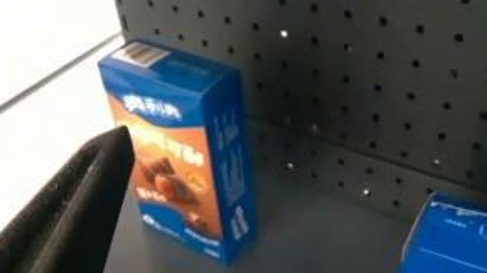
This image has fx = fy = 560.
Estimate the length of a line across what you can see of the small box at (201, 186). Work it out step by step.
True span ~ 16.1 cm
Opposite edges: (162, 47), (224, 264)
Span in the image = sqrt((224 - 162)**2 + (264 - 47)**2) = 226 px
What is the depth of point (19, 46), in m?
2.206
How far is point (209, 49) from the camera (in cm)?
44.8
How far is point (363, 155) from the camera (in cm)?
43.5
